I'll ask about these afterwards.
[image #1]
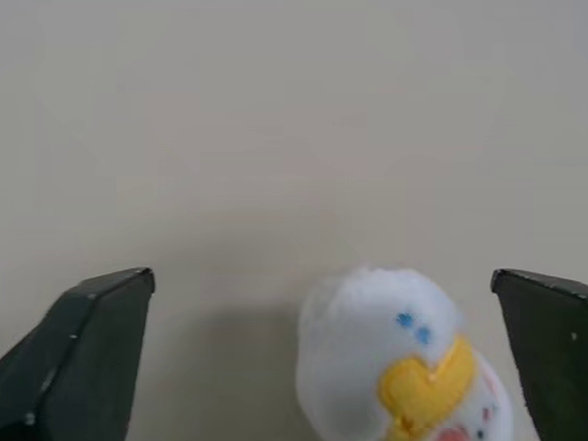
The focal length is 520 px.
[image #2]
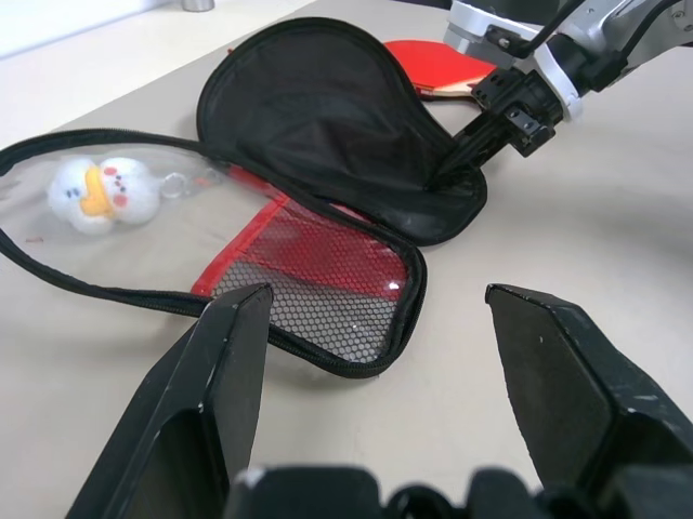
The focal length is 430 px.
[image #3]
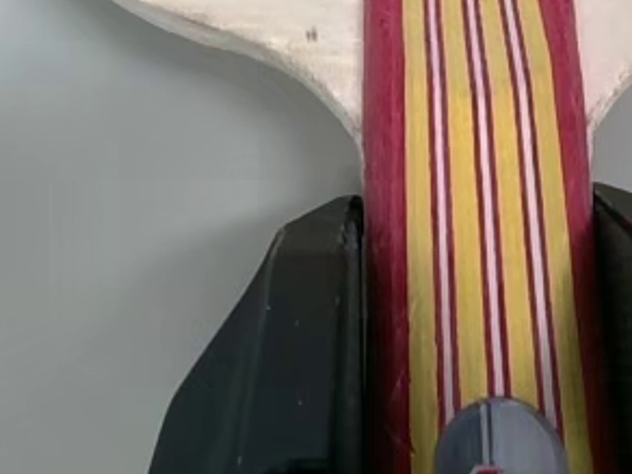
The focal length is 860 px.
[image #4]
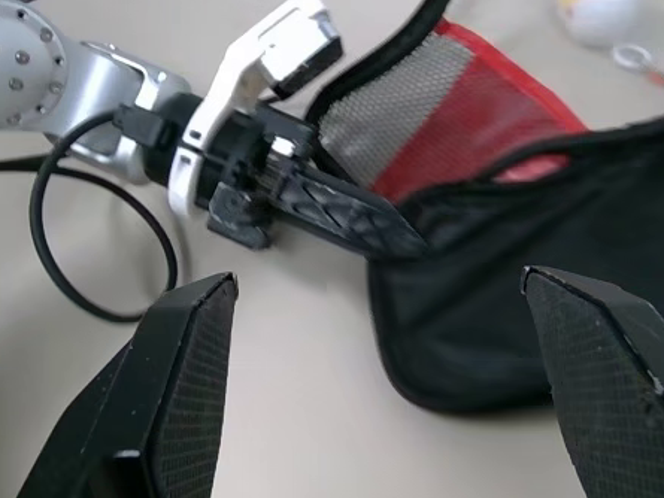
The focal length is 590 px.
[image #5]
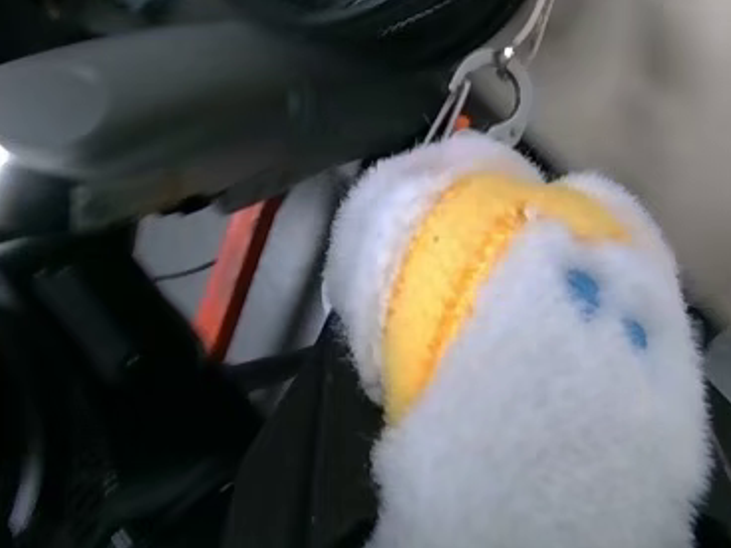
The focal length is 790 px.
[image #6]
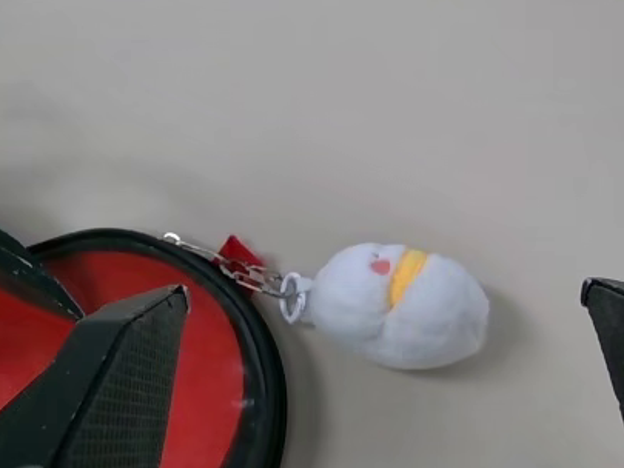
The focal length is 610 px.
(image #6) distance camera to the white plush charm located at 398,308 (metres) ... 0.224
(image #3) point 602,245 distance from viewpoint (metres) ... 0.081
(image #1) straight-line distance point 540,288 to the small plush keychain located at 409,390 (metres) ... 0.050
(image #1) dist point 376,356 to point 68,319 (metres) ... 0.081
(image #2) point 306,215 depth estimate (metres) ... 0.304
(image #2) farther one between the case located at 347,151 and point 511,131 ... case located at 347,151
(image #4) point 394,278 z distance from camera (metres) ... 0.288
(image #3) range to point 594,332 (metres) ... 0.078
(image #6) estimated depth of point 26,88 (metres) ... 0.382
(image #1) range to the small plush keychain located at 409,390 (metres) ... 0.125
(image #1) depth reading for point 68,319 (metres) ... 0.070
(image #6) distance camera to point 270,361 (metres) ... 0.226
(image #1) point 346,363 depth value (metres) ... 0.129
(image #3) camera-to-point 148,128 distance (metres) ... 0.129
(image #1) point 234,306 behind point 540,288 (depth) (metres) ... 0.070
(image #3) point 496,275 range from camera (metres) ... 0.080
